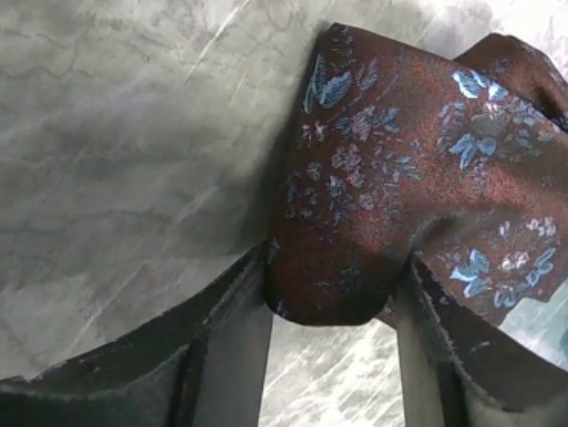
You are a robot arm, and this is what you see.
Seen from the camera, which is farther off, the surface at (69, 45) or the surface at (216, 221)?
surface at (216, 221)

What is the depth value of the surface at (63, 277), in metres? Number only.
0.125

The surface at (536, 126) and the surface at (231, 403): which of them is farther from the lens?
surface at (536, 126)

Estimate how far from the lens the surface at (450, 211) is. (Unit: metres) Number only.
0.127

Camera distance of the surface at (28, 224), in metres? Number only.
0.113

